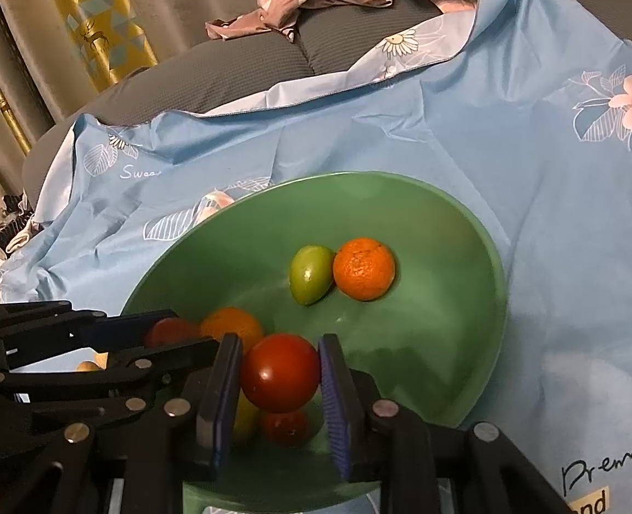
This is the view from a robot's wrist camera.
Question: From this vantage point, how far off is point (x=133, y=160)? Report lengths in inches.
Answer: Estimated at 23.0 inches.

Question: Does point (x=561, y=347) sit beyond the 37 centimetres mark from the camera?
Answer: no

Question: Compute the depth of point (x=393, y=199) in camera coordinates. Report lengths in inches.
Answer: It's about 8.1 inches away.

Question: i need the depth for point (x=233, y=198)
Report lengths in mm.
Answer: Depth: 355 millimetres.

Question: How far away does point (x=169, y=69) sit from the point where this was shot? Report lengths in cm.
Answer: Depth: 55.5 centimetres.

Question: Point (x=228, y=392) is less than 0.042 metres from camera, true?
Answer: no

